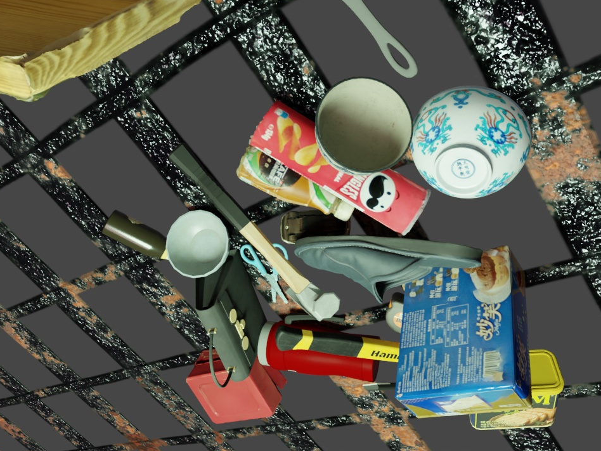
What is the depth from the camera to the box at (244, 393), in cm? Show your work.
Edges: (185, 380), (286, 380)
Actual size across the view: about 19.6 cm
Size in pixels = 286 - 185 = 101 px
Focal length: about 580 px
Depth = focal length * actual size / size in pixels = 580 * 19.6 / 101 = 112.6 cm
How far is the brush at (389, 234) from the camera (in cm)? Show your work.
Edges: (371, 221), (385, 291)
Actual size across the view: about 10.5 cm
Size in pixels = sqrt((385 - 371)^2 + (291 - 221)^2) = 71 px
Depth = focal length * actual size / size in pixels = 580 * 10.5 / 71 = 85.8 cm
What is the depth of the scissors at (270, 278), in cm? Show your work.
Edges: (273, 243), (273, 302)
Actual size across the view: about 9.8 cm
Size in pixels = 302 - 243 = 59 px
Depth = focal length * actual size / size in pixels = 580 * 9.8 / 59 = 96.3 cm
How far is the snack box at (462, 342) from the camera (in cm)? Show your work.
Edges: (487, 250), (486, 412)
Actual size across the view: about 21.5 cm
Size in pixels = sqrt((487 - 486)^2 + (412 - 250)^2) = 162 px
Depth = focal length * actual size / size in pixels = 580 * 21.5 / 162 = 77.0 cm
